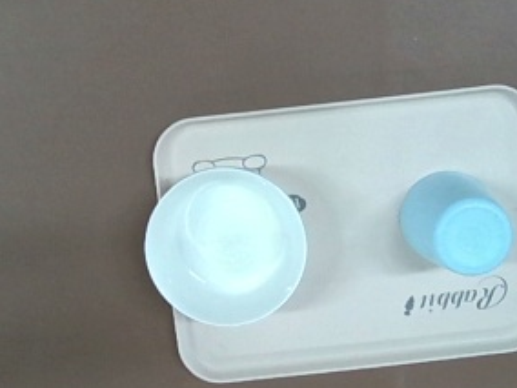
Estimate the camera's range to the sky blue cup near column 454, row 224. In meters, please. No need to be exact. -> Approx. 0.49 m
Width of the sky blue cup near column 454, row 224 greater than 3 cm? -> Yes
